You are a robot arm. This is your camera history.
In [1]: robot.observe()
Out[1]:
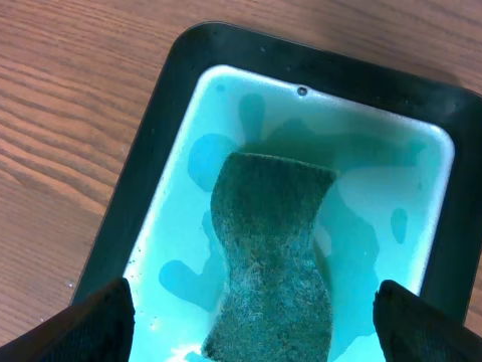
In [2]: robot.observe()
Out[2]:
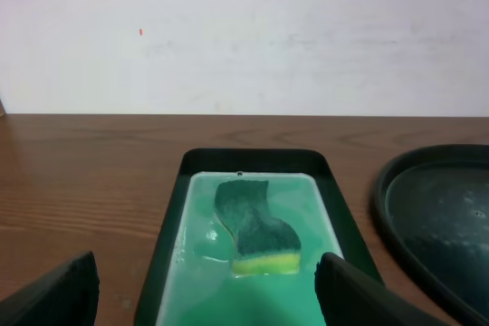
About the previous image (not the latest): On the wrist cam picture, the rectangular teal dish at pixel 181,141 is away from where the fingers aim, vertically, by 0.2 cm up.
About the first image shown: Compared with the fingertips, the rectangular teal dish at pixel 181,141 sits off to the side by 4.7 cm to the left.
